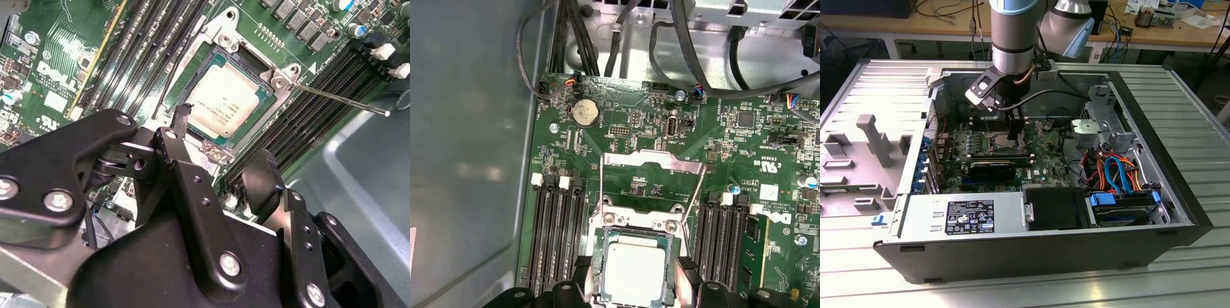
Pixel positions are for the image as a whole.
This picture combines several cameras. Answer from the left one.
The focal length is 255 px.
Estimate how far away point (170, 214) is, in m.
0.08
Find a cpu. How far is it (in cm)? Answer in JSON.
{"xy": [224, 107], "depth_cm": 17.6}
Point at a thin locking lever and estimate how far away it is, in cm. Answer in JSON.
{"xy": [339, 99], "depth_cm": 13.2}
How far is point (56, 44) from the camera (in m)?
0.16
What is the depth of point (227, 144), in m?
0.20
